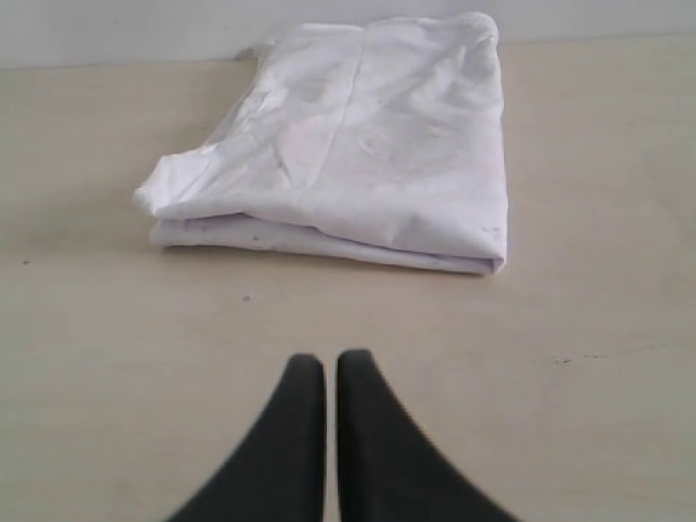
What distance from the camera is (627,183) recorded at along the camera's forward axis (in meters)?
0.45

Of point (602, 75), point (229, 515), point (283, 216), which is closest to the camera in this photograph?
point (229, 515)

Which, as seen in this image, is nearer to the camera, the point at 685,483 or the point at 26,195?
the point at 685,483

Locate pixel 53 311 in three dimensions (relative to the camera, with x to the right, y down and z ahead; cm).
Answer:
(-18.0, 3.1, 41.1)

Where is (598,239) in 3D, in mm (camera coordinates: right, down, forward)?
(150, -13, 408)

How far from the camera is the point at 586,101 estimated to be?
535 mm

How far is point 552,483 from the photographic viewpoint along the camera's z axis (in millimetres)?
294

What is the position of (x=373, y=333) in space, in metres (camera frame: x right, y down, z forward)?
(0.014, 0.039, 0.368)

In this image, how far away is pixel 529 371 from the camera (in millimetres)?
339

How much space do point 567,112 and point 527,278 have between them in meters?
0.20

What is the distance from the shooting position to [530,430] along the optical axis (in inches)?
12.34

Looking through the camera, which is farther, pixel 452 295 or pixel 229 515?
pixel 452 295

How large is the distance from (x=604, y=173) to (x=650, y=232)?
2.54 inches

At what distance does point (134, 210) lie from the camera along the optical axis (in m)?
0.49

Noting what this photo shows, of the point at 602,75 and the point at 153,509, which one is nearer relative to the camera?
the point at 153,509

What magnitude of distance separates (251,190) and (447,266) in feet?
0.43

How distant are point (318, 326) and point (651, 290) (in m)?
0.18

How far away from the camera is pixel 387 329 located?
37.0 cm

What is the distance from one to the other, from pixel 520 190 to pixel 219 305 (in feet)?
0.70

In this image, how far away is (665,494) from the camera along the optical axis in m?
0.28

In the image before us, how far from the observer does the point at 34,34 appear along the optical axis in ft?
2.25

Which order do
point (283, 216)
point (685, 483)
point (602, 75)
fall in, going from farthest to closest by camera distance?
point (602, 75)
point (283, 216)
point (685, 483)

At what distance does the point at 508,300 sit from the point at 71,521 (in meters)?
0.24
